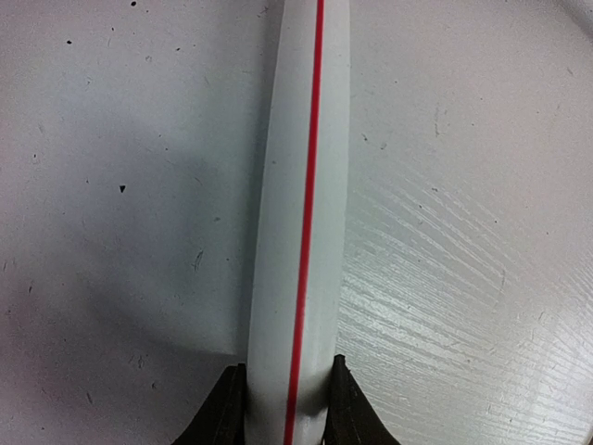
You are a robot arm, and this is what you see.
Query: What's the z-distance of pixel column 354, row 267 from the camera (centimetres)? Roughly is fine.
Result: 10
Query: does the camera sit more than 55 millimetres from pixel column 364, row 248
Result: yes
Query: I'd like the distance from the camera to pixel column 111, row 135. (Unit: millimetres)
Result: 104
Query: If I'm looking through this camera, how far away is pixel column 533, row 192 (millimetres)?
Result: 113
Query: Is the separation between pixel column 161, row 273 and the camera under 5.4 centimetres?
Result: no
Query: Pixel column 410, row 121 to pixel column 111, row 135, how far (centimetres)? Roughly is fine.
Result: 11
